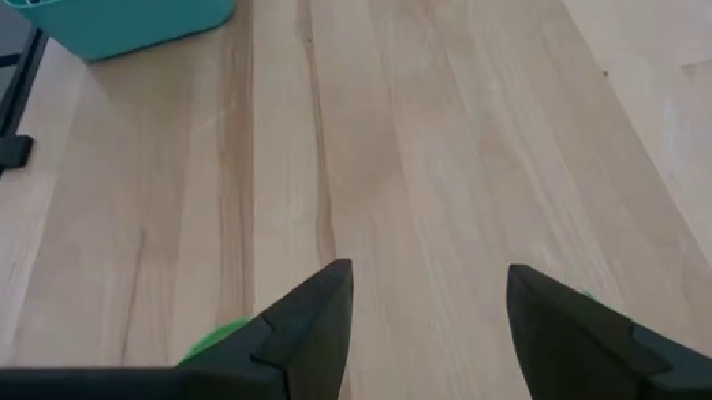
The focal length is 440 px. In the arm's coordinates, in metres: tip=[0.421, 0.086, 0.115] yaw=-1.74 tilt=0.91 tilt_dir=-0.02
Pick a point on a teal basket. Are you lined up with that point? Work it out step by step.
Teal basket: pixel (126, 12)
Going straight down, the gripper lands at: (460, 367)
Error right in the image ~ -0.219 m
Error up in the image ~ 0.241 m
Image right, in the arm's axes = (cos(yaw), sin(yaw)) = (cos(-1.74), sin(-1.74)) = (-0.168, -0.986)
Image up, in the arm's axes = (-sin(yaw), cos(yaw)) = (0.986, -0.168)
Move = error right * image right + error up * image up = -0.219 * (-0.168, -0.986) + 0.241 * (0.986, -0.168) = (0.274, 0.175) m
New position = tip + move = (0.421, 0.086) + (0.274, 0.175) = (0.695, 0.261) m
Distance to move = sqrt(0.274**2 + 0.175**2) = 0.325 m
Lined up (within 0.02 m)? 0.325 >= 0.02, so no
